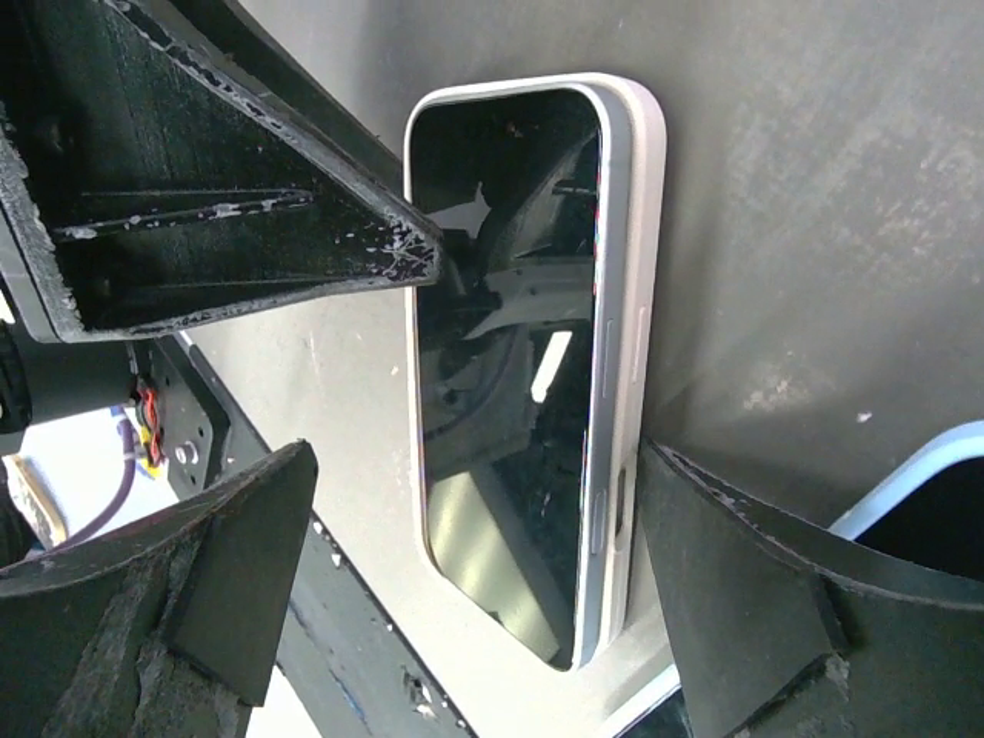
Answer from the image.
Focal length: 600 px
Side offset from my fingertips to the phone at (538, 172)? Right by 1.4 cm.
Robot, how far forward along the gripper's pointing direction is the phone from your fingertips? 3.6 cm.
